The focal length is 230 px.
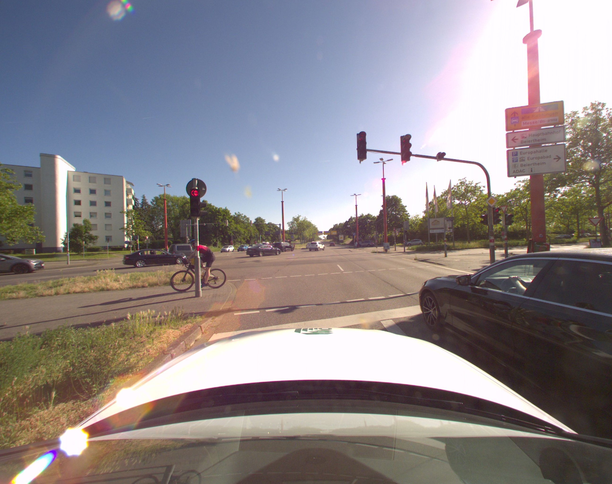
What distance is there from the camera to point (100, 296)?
7.32m

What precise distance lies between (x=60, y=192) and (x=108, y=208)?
816cm

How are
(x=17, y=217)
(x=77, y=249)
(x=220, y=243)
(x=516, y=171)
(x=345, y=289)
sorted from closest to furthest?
(x=345, y=289) < (x=516, y=171) < (x=17, y=217) < (x=77, y=249) < (x=220, y=243)

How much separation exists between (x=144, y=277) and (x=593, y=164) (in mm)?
35842

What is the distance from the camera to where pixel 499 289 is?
2897mm

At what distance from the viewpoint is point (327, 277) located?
10.1m

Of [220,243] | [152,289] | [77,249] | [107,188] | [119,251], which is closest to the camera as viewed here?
[152,289]

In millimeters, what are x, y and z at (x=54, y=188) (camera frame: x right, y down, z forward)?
(-53558, -10664, 48002)

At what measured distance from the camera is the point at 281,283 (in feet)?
29.7

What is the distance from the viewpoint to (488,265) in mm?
2830

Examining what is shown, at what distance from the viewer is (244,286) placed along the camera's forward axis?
8408 mm

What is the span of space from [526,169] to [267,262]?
1555 cm

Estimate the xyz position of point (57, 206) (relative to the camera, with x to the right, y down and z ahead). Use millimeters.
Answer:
(-53224, -7176, 48271)

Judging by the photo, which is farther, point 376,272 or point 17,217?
point 17,217

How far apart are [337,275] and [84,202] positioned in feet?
229

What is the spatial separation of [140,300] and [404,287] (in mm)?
8223

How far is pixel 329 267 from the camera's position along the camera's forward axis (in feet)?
45.0

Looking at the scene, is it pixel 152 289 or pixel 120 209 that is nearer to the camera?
pixel 152 289

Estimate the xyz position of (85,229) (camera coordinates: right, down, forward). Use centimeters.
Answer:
(-4399, -207, 4486)

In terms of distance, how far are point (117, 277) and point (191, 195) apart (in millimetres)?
6769

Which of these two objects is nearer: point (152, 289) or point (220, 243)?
point (152, 289)

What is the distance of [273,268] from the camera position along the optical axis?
13.8 meters

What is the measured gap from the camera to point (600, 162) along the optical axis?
66.2ft
